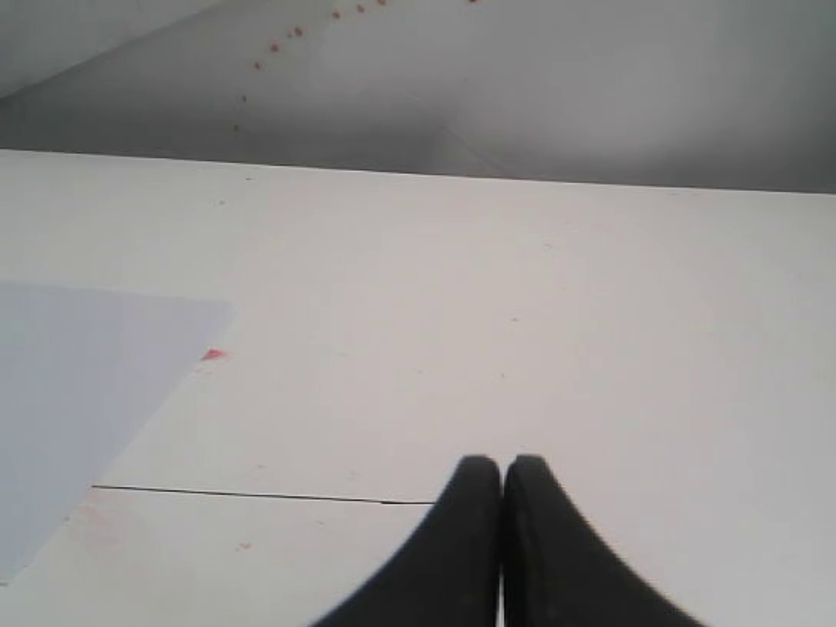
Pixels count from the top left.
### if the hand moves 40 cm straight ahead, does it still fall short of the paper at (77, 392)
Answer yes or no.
no

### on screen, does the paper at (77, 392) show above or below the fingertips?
above

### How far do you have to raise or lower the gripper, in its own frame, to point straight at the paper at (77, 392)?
9.8 cm down

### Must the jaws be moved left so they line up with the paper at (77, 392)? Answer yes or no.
yes

